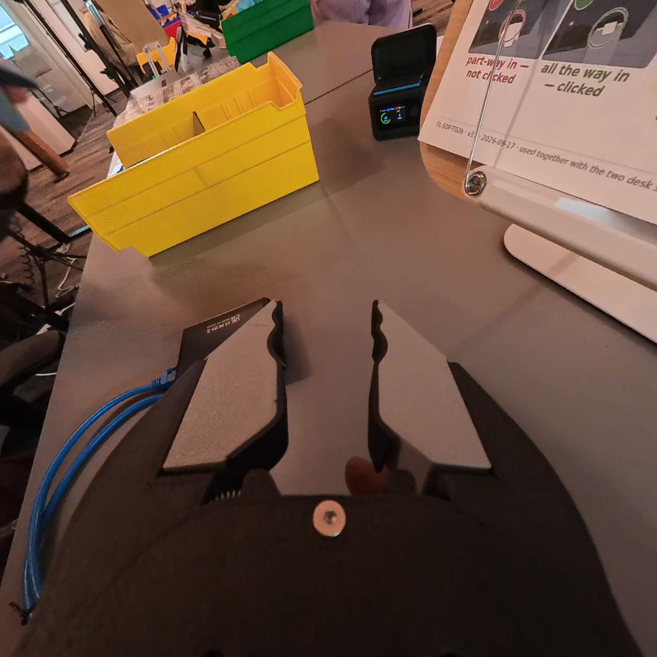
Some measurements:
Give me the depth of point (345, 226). Approximately 0.305 metres
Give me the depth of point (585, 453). Approximately 0.147 metres
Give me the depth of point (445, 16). Approximately 2.940 metres
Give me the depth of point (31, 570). Approximately 0.184 metres
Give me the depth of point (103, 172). Approximately 3.353 metres
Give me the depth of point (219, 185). Approximately 0.336 metres
